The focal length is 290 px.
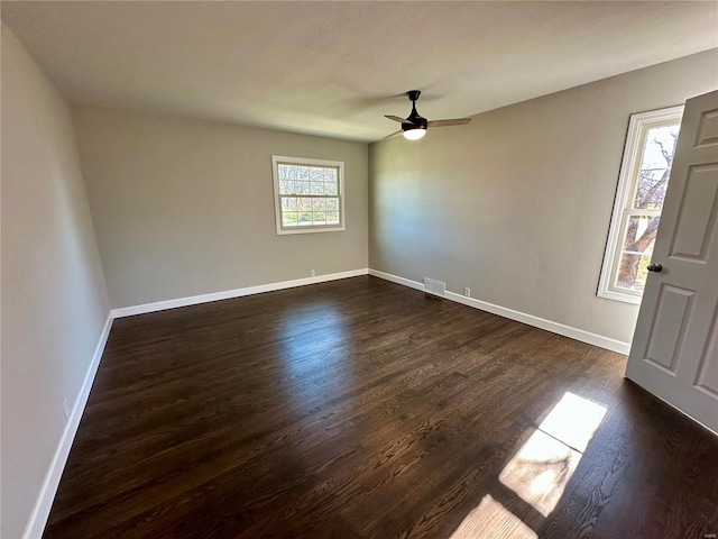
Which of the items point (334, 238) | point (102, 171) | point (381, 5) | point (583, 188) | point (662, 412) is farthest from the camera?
point (334, 238)

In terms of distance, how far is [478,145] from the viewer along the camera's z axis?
382cm

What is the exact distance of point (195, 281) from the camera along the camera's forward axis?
14.4 ft

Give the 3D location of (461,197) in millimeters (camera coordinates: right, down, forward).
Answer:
(1448, -1021, 4145)

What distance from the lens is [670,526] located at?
1354 millimetres

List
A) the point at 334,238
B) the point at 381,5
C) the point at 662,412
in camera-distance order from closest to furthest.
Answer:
the point at 381,5
the point at 662,412
the point at 334,238

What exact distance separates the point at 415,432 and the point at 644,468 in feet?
4.12

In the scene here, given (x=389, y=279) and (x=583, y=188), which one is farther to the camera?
(x=389, y=279)

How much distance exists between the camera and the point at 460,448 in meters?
1.80

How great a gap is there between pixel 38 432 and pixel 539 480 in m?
2.60

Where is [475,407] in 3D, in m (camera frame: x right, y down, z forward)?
(0.86, 1.01, 2.17)

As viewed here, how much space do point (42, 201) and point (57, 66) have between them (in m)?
1.29

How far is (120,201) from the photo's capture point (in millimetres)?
3723

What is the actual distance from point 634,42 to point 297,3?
2382 mm

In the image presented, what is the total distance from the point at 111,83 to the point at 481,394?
170 inches

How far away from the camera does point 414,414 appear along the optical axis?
6.86 feet

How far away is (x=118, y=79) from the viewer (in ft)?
8.78

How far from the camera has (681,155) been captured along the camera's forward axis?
2.10m

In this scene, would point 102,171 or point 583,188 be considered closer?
point 583,188

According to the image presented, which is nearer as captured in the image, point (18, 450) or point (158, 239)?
point (18, 450)

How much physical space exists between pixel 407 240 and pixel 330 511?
165 inches

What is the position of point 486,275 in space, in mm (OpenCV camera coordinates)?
(1731, 84, 3994)

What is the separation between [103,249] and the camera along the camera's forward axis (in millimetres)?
3709
